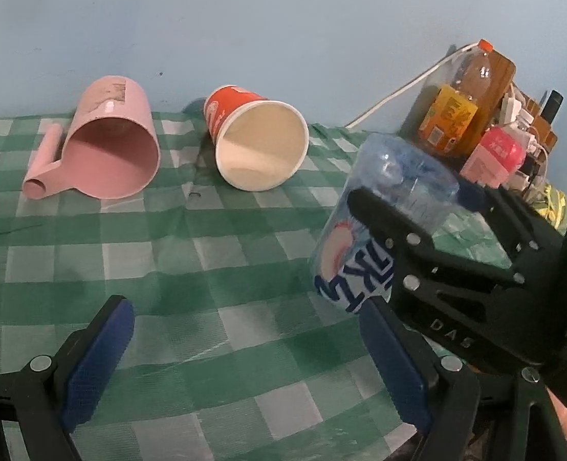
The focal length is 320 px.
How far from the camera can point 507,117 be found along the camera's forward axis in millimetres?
469

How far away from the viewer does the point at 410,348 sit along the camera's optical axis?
0.083 metres

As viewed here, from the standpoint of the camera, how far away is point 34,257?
15.7cm

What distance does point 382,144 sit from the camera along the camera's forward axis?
174mm

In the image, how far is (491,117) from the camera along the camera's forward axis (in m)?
0.506

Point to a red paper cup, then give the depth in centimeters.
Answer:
(258, 143), 32.4 centimeters

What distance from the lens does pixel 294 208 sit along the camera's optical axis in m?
0.299

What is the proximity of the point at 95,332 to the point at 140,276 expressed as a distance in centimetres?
11.3

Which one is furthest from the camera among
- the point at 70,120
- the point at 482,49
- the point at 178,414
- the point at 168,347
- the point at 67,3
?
the point at 482,49

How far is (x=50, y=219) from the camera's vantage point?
18.1 cm

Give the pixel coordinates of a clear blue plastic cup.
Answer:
(396, 177)

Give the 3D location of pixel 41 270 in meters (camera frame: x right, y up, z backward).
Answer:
(-0.151, -0.028, -0.154)

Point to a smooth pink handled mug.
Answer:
[108, 151]

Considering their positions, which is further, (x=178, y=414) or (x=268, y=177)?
(x=268, y=177)

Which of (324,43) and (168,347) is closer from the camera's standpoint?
(168,347)

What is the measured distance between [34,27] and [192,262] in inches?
11.28

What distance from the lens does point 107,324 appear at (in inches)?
3.36

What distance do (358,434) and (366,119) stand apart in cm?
49.0

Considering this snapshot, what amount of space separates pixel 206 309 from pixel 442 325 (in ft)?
0.453

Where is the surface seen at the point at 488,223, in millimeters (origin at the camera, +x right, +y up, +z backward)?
(133, 2, -172)
